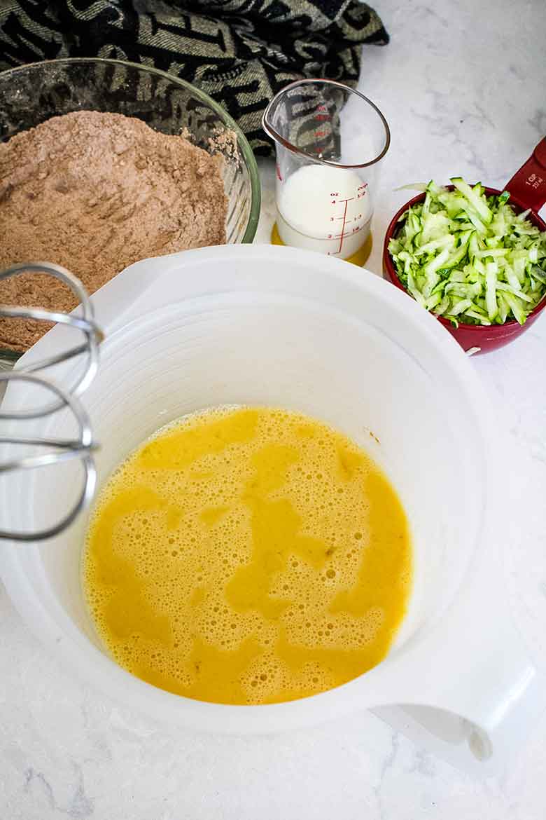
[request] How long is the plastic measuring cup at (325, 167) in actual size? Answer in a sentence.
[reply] It's 3.4 inches long.
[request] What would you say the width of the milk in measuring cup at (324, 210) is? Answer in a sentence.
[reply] It measures about 1.9 inches.
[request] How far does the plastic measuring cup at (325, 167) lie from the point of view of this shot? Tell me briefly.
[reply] Looks like 24.0 inches.
